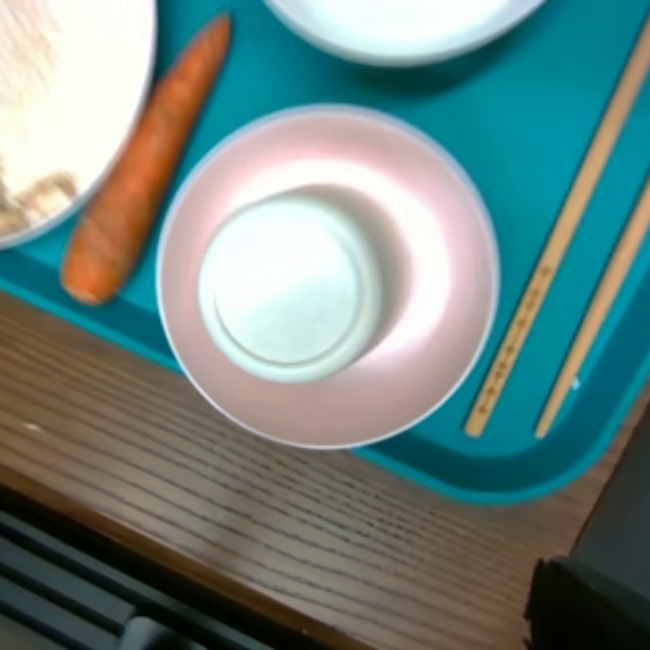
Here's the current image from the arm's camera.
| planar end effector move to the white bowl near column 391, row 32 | 2 inches right / 3 inches up |
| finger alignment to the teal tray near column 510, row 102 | 4 inches right / 2 inches up |
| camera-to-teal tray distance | 10 inches |
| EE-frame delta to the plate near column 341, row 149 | 1 inch right / 2 inches up / 6 inches forward |
